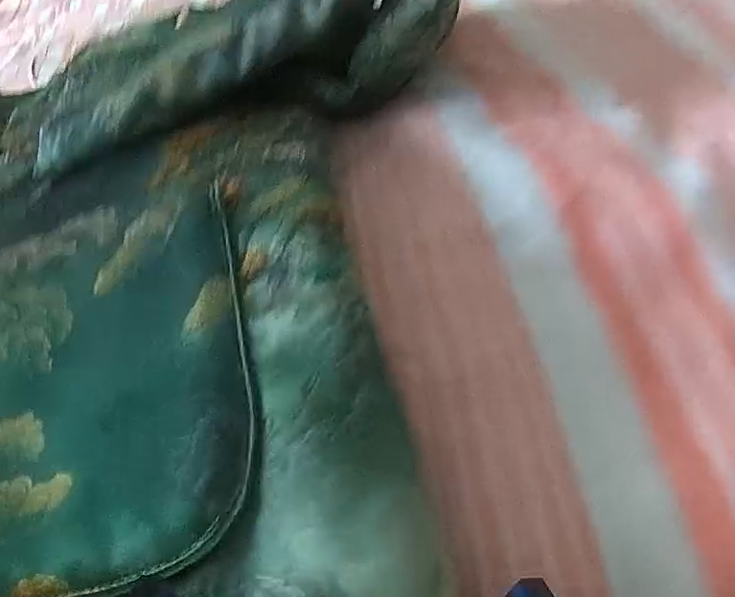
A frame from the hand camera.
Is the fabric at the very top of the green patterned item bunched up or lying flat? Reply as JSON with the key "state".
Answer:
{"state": "bunched up"}
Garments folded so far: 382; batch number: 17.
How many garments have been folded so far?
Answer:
So far, 382 garments have been folded.
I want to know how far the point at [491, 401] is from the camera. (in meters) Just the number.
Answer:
0.177
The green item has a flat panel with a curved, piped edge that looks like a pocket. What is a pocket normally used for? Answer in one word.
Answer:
Storage
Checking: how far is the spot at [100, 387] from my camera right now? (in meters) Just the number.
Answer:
0.185
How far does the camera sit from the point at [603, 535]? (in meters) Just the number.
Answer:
0.140
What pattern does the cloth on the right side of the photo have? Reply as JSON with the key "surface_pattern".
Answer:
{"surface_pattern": "stripes"}
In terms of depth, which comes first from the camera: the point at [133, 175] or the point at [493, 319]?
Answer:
point at [493, 319]
